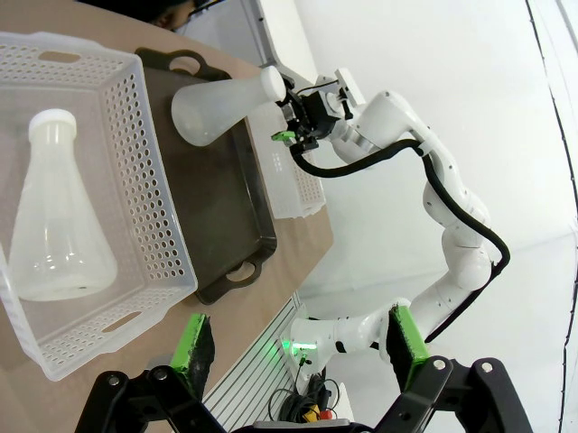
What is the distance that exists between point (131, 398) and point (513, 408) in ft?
0.390

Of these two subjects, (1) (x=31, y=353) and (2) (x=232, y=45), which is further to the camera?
(2) (x=232, y=45)

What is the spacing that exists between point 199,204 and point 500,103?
1.666 m

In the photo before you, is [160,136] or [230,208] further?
[230,208]

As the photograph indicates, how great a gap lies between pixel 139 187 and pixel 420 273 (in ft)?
6.753

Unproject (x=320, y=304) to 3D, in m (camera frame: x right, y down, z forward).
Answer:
(0.224, 0.590, 2.249)

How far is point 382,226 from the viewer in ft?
6.431

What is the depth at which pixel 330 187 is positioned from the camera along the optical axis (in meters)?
1.931

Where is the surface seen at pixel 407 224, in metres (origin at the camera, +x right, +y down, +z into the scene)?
(0.729, 0.021, 1.910)

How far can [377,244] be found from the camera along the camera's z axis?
79.44 inches

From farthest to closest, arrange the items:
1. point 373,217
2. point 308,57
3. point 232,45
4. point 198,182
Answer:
point 373,217
point 232,45
point 308,57
point 198,182

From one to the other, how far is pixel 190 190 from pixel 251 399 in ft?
1.970

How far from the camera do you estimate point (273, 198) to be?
2.464 ft

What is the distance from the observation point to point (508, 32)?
124.6 centimetres

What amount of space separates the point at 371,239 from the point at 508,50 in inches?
55.45

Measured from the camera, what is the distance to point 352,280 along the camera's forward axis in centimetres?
216.5

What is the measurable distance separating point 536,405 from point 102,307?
8.670ft

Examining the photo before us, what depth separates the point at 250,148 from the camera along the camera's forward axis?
2.138 ft

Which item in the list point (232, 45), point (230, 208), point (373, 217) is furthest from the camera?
point (373, 217)

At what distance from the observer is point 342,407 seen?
4.197 ft

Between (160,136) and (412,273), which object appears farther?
(412,273)

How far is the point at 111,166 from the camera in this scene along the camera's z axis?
1.166 feet

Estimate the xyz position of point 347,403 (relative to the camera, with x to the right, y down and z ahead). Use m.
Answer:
(0.277, 0.862, 1.359)
